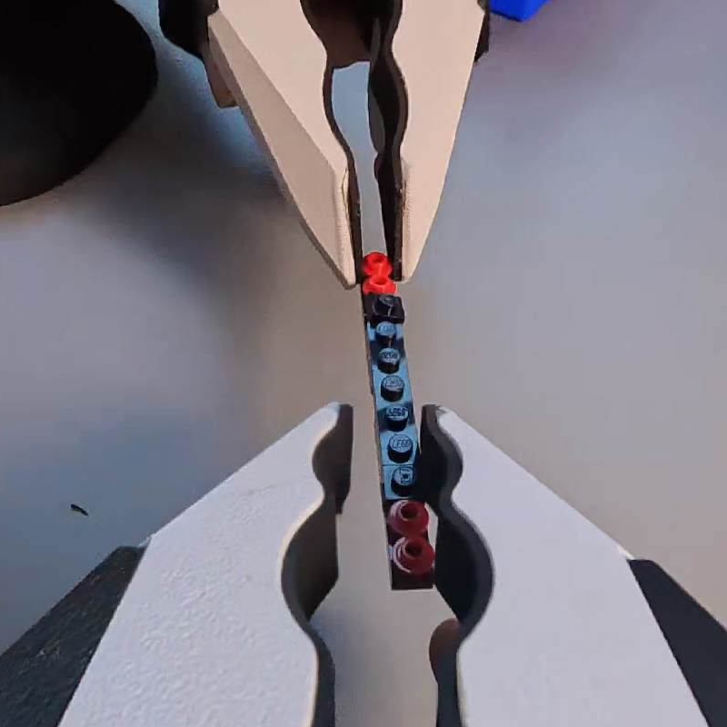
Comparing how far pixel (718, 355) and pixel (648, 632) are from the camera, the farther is pixel (718, 355).
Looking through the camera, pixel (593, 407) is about 22.4 cm away.
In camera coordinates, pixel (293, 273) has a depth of 25.5 cm.
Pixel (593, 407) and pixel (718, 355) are 5.2 cm apart.
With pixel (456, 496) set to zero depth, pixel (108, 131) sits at 18.4 cm.
